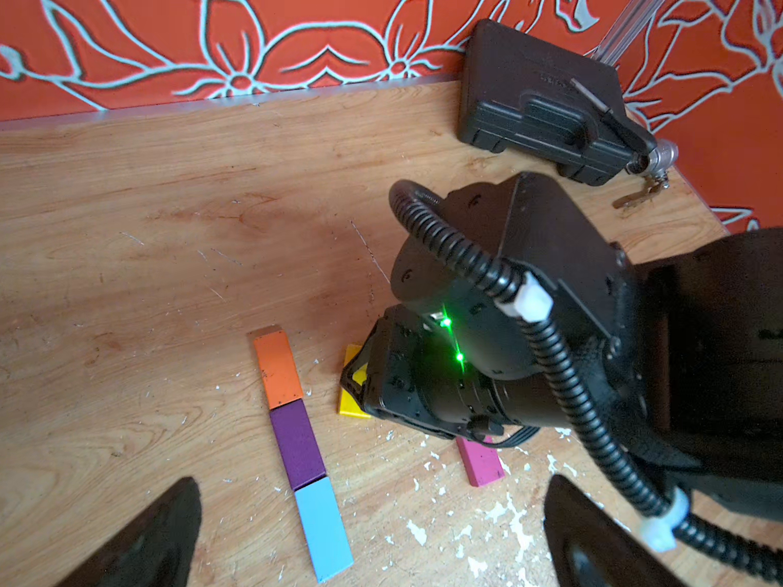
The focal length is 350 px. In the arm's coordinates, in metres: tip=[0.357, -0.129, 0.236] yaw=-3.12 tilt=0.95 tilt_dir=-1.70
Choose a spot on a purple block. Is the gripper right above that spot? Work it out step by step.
Purple block: pixel (298, 446)
Going straight down, the gripper lands at: (320, 488)
Error right in the image ~ -0.020 m
Error up in the image ~ 0.028 m
Image right, in the arm's axes = (cos(yaw), sin(yaw)) = (cos(-3.12), sin(-3.12)) = (-1.000, -0.022)
Image up, in the arm's axes = (-sin(yaw), cos(yaw)) = (0.022, -1.000)
Move = error right * image right + error up * image up = -0.020 * (-1.000, -0.022) + 0.028 * (0.022, -1.000) = (0.021, -0.028) m
New position = tip + move = (0.357, -0.129) + (0.021, -0.028) = (0.378, -0.157) m
Distance to move = sqrt(0.021**2 + (-0.028)**2) = 0.035 m
Lined up (within 0.02 m)? 0.035 >= 0.02, so no
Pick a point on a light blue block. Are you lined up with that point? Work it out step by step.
Light blue block: pixel (324, 528)
Going straight down, the gripper lands at: (320, 488)
Error right in the image ~ 0.004 m
Error up in the image ~ -0.025 m
Image right, in the arm's axes = (cos(yaw), sin(yaw)) = (cos(-3.12), sin(-3.12)) = (-1.000, -0.022)
Image up, in the arm's axes = (-sin(yaw), cos(yaw)) = (0.022, -1.000)
Move = error right * image right + error up * image up = 0.004 * (-1.000, -0.022) + (-0.025) * (0.022, -1.000) = (-0.005, 0.025) m
New position = tip + move = (0.357, -0.129) + (-0.005, 0.025) = (0.352, -0.104) m
Distance to move = sqrt((-0.005)**2 + 0.025**2) = 0.025 m
Lined up (within 0.02 m)? 0.025 >= 0.02, so no
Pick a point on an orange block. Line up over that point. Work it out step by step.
Orange block: pixel (278, 374)
Going straight down, the gripper lands at: (320, 488)
Error right in the image ~ -0.042 m
Error up in the image ~ 0.083 m
Image right, in the arm's axes = (cos(yaw), sin(yaw)) = (cos(-3.12), sin(-3.12)) = (-1.000, -0.022)
Image up, in the arm's axes = (-sin(yaw), cos(yaw)) = (0.022, -1.000)
Move = error right * image right + error up * image up = -0.042 * (-1.000, -0.022) + 0.083 * (0.022, -1.000) = (0.044, -0.082) m
New position = tip + move = (0.357, -0.129) + (0.044, -0.082) = (0.401, -0.211) m
Distance to move = sqrt(0.044**2 + (-0.082)**2) = 0.093 m
Lined up before moving (within 0.02 m)? 0.093 >= 0.02, so no
